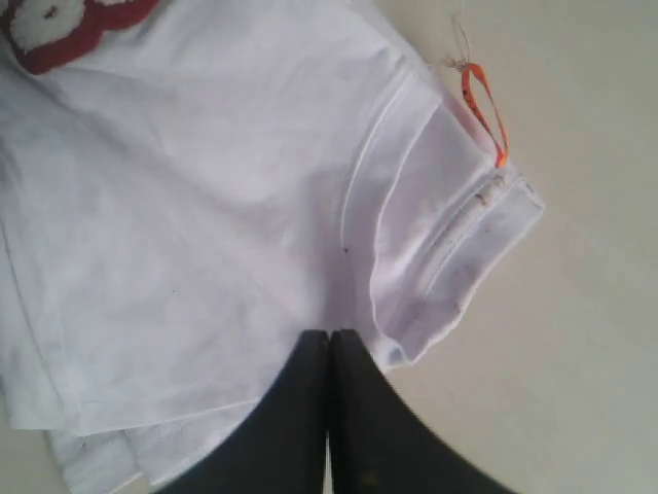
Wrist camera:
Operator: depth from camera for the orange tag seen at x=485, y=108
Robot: The orange tag seen at x=485, y=108 sits about 0.252 m away.
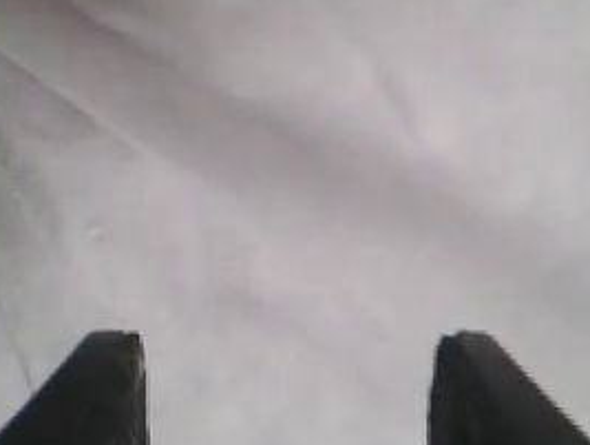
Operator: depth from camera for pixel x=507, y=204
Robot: Pixel x=507, y=204 sits about 0.181 m away.
